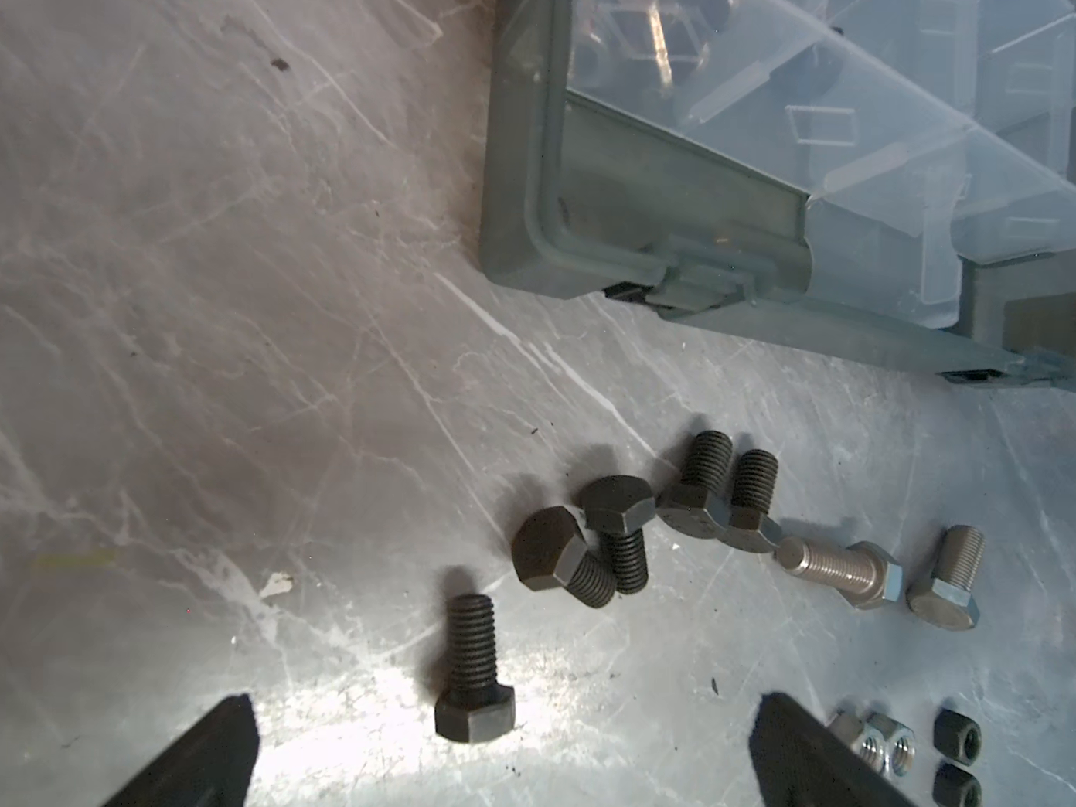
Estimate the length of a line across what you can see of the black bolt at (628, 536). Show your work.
Actual size ≈ 3.6 cm
Edges: (609, 477), (645, 586)
Size in the image = sqrt((645 - 609)^2 + (586 - 477)^2) = 115 px
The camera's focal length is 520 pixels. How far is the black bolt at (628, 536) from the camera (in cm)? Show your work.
Depth = focal length * actual size / size in the image = 520 * 3.6 / 115 = 16.3 cm
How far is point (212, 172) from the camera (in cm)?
12.8
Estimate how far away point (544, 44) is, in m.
0.114
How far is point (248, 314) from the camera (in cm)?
13.2
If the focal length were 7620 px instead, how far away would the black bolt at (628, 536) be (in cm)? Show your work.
Depth = focal length * actual size / size in the image = 7620 * 3.6 / 115 = 238.5 cm
